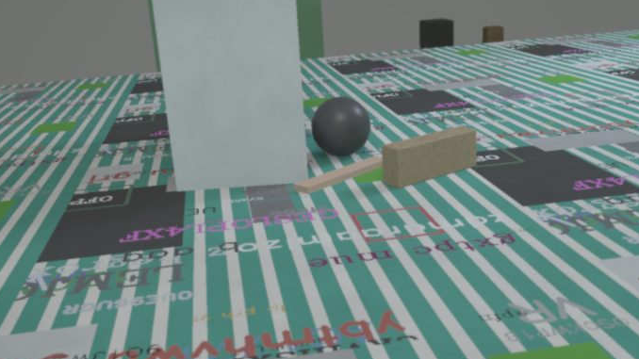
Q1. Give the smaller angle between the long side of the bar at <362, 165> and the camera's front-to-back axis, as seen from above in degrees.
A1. About 46°.

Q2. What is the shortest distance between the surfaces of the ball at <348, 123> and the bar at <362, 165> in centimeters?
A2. About 1.3 cm.

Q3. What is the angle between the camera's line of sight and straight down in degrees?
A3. About 73°.

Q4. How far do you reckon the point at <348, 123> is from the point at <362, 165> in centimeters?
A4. About 3.1 cm.

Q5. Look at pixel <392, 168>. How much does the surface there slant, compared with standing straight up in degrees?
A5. About 0°.

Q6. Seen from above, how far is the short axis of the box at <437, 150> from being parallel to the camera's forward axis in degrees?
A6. About 35°.

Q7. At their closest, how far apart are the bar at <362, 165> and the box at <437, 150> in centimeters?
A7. About 2.3 cm.

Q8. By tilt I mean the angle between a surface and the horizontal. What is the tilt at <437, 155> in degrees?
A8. About 90°.

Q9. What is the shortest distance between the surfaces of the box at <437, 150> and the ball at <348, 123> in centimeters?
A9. About 4.8 cm.

